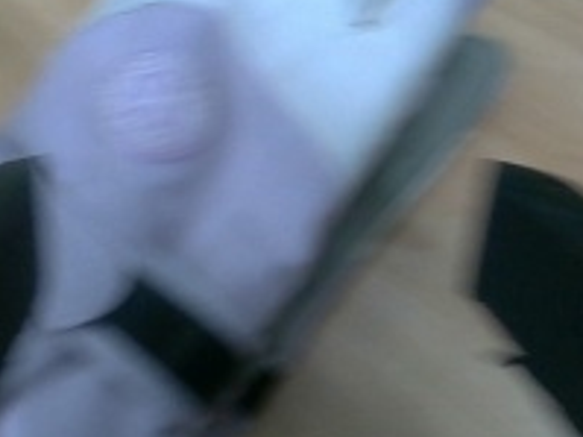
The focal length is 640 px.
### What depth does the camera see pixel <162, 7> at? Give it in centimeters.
Estimated at 16.5 centimeters.

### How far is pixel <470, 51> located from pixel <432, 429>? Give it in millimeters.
The distance is about 142 millimeters.

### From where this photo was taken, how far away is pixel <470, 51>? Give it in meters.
The depth is 0.256 meters.

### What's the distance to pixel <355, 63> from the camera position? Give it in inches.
The depth is 6.7 inches.

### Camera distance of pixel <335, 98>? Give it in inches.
Around 6.6 inches.

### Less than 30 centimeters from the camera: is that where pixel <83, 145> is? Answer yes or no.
Yes.

